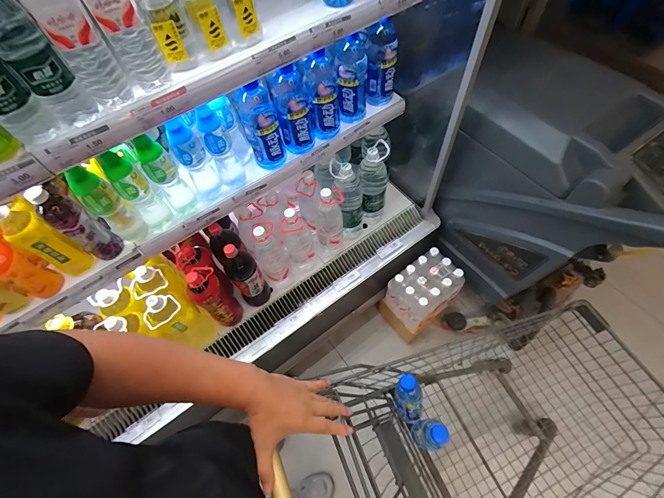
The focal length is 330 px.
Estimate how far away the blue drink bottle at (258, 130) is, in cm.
82.2
